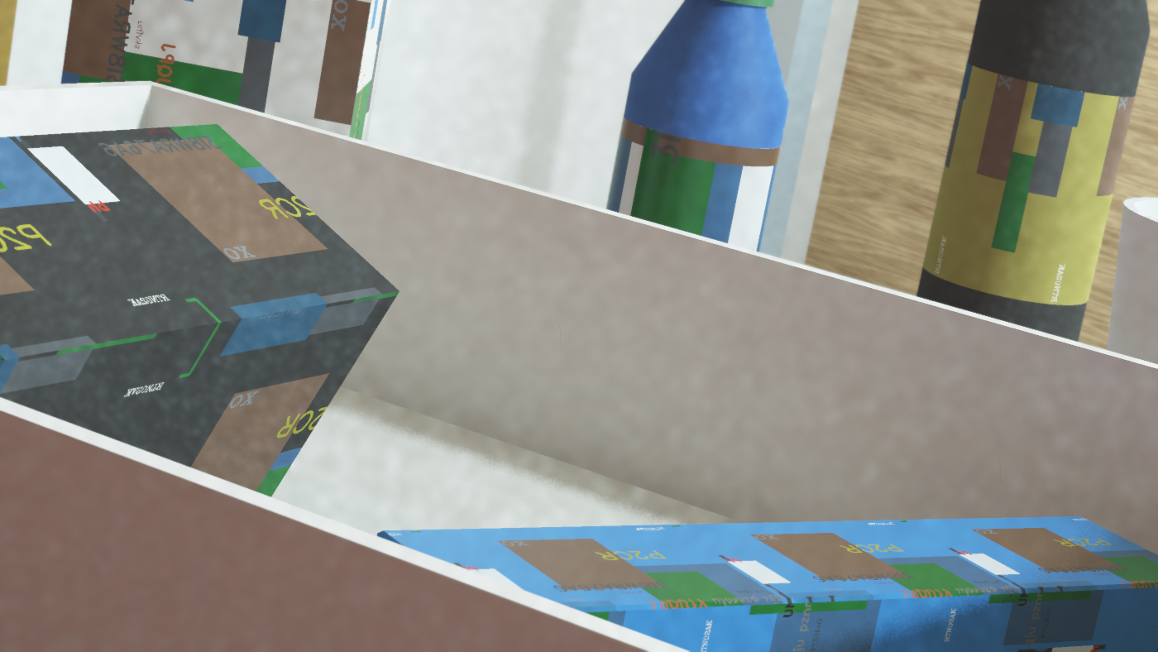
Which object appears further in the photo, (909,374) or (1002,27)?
(1002,27)

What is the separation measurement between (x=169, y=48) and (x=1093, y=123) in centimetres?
31.4

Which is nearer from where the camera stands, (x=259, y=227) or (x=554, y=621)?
(x=554, y=621)

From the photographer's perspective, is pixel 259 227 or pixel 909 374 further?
pixel 909 374

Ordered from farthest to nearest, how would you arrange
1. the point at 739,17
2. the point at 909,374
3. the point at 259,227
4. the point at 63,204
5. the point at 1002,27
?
the point at 1002,27 → the point at 739,17 → the point at 909,374 → the point at 259,227 → the point at 63,204

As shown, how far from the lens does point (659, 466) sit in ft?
2.23

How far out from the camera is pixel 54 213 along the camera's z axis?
0.50 m

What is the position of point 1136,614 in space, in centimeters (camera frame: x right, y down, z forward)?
(12.2, 6.3, 54.2)

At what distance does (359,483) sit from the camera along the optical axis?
0.64 meters

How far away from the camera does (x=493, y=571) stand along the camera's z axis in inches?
18.53

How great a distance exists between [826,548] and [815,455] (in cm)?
13.5

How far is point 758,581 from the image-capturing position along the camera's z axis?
494 millimetres

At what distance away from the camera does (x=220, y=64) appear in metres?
0.79

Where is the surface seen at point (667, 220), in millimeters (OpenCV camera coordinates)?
(28, -34, 793)

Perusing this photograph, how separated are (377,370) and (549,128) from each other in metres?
3.43

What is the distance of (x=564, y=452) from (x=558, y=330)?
0.113 feet

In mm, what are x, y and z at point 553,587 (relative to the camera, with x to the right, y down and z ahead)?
(-5, 50, 468)

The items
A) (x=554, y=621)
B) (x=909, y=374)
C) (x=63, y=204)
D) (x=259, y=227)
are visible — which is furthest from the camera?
(x=909, y=374)

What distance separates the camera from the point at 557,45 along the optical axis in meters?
4.10

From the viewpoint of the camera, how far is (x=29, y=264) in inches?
18.80

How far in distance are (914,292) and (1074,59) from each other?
370.4cm

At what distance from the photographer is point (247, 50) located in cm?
79.2

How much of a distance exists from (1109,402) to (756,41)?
220mm
